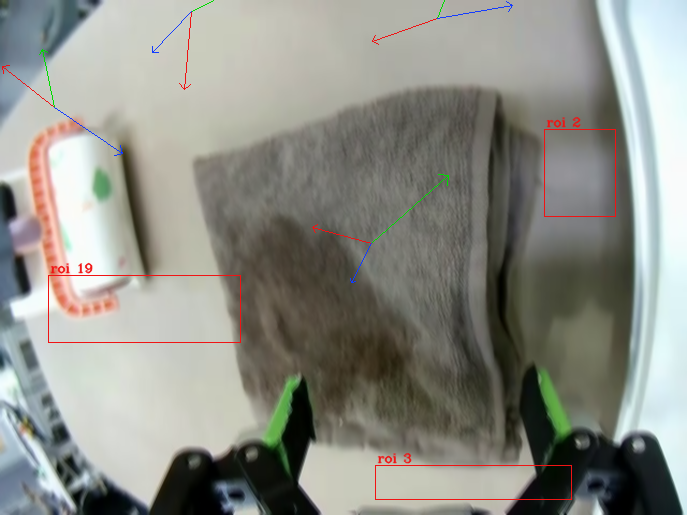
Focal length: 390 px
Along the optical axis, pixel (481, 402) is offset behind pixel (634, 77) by 44mm.
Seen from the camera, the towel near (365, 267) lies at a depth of 158mm.
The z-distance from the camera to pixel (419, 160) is 122mm.
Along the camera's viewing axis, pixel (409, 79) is 146mm out.
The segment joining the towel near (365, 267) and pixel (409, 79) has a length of 80mm.
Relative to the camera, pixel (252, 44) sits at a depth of 175mm.
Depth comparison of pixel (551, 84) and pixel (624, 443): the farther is pixel (551, 84).
